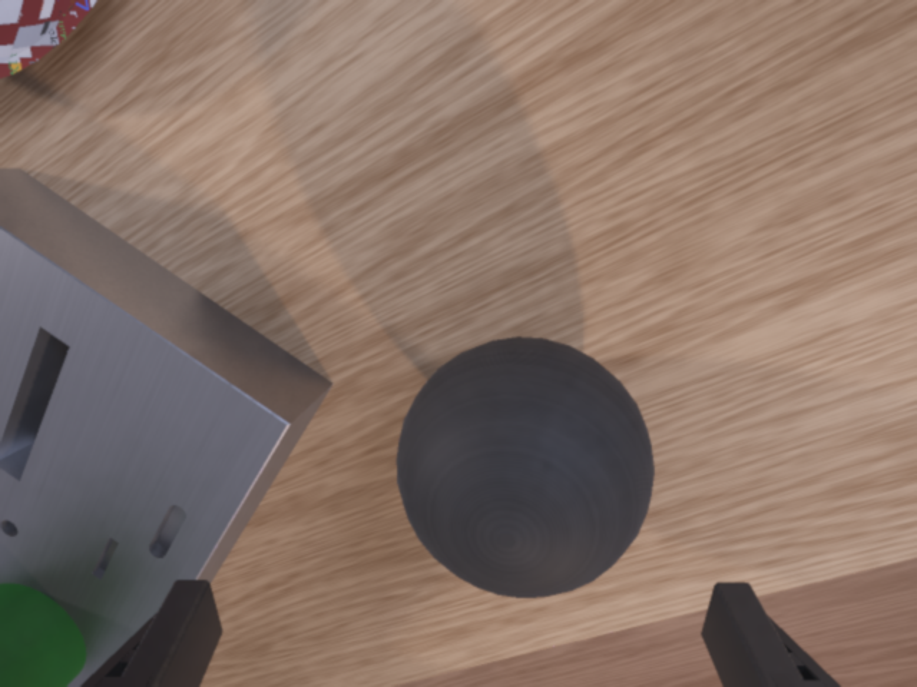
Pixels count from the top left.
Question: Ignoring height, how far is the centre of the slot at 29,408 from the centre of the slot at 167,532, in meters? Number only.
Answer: 0.065

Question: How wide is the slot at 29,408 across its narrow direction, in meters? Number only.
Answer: 0.012

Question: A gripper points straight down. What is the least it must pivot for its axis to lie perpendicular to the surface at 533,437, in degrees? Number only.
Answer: 37

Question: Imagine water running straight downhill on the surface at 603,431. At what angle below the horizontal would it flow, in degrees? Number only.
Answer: 56

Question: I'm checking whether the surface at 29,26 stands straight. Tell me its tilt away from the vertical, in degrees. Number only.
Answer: 56

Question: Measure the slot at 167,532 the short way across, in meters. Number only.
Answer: 0.007

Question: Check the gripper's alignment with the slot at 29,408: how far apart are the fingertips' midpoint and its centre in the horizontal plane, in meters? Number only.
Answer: 0.171

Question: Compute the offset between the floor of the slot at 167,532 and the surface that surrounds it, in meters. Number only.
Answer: 0.005

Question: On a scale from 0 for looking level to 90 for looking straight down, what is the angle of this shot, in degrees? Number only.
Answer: 68

